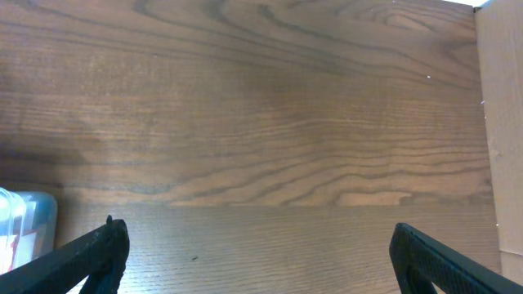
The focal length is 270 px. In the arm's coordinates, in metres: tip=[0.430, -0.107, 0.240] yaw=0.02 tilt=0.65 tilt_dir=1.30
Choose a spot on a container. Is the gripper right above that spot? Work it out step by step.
Container: pixel (28, 207)
Going straight down, the gripper lands at: (217, 209)
Offset right in the image ≈ -0.178 m
Offset up in the image ≈ 0.004 m
Image right, in the arm's axes = (cos(yaw), sin(yaw)) = (cos(0.02), sin(0.02)) = (1.000, 0.020)
Image up, in the arm's axes = (-sin(yaw), cos(yaw)) = (-0.020, 1.000)
Move = offset right × image right + offset up × image up = -0.178 × (1.000, 0.020) + 0.004 × (-0.020, 1.000) = (-0.178, 0.000) m
Goal = tip + move = (0.430, -0.107) + (-0.178, 0.000) = (0.252, -0.107) m
Distance to move = √((-0.178)² + 0.000²) = 0.178 m
Lined up (within 0.02 m)? 0.178 ≥ 0.02, so no
